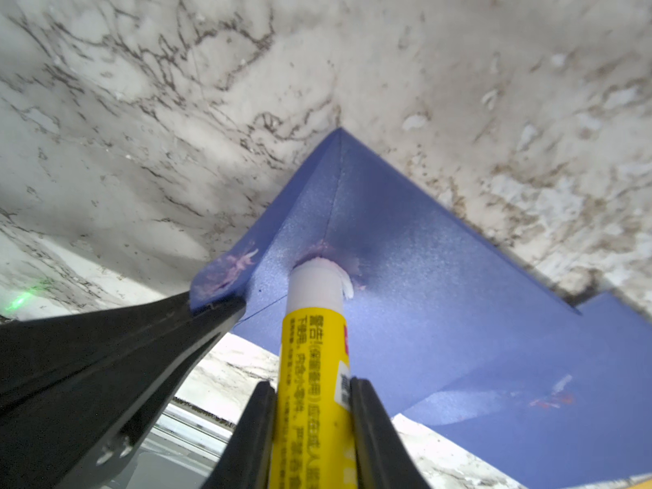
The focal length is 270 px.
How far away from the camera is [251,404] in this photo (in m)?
0.07

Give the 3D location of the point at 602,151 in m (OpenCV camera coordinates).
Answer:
(0.081, -0.026, 0.087)

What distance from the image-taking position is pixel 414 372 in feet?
0.47

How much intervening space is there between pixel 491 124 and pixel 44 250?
0.22m

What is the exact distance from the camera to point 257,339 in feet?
0.49

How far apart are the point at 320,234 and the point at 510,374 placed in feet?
0.36

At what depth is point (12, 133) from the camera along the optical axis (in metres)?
0.11

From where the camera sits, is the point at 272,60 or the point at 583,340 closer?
the point at 272,60

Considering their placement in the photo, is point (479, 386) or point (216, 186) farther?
point (479, 386)

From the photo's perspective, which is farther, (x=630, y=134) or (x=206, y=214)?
(x=206, y=214)

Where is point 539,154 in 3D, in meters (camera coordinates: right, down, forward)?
(0.065, -0.026, 0.089)

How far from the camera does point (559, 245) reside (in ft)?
0.34

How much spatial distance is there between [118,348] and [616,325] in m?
0.18

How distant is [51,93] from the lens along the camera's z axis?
0.10 metres

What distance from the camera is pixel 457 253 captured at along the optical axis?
107 millimetres

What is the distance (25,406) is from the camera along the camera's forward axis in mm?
65

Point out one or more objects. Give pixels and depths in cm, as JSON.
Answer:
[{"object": "glue stick", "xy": [312, 338], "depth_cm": 7.9}, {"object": "blue envelope", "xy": [441, 275], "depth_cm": 11.2}]

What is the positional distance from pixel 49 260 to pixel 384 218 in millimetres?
186
